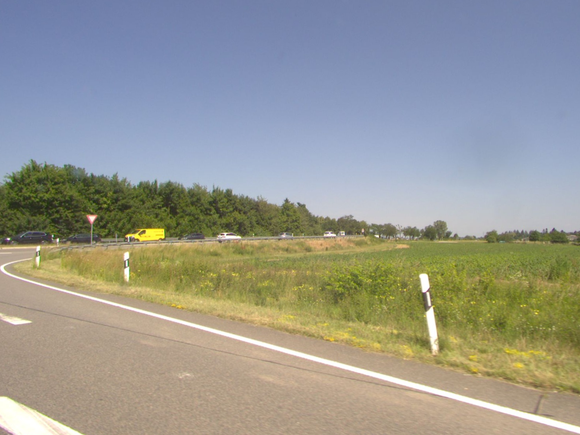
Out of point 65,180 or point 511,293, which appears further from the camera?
point 65,180

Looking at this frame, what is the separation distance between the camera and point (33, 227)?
164ft

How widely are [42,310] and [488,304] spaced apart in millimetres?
9400

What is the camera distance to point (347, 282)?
9978 mm

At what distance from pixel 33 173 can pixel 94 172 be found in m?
8.60

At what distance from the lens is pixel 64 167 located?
54444mm

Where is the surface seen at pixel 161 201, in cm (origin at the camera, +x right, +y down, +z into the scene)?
(-2195, -256, 6837)

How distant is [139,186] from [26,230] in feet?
65.6

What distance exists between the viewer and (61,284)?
1251 centimetres

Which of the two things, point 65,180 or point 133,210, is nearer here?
point 65,180

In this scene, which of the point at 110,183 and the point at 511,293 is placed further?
the point at 110,183

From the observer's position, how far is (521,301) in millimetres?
8353

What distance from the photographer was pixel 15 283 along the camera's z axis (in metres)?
12.6

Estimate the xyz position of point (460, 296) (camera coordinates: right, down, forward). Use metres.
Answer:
(3.79, 1.68, 8.30)

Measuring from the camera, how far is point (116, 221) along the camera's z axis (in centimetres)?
5775

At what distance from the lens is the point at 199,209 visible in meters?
70.7

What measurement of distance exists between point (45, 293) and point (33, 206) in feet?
167

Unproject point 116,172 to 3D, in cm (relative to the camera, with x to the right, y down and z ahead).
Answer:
(-2742, -674, 6344)

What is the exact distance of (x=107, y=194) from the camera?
190 feet

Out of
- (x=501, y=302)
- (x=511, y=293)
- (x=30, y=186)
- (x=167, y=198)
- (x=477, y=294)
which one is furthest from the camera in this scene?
(x=167, y=198)

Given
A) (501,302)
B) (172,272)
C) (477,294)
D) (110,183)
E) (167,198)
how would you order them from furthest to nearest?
1. (167,198)
2. (110,183)
3. (172,272)
4. (477,294)
5. (501,302)

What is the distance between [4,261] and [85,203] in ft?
114

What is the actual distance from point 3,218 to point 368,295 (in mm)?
54969
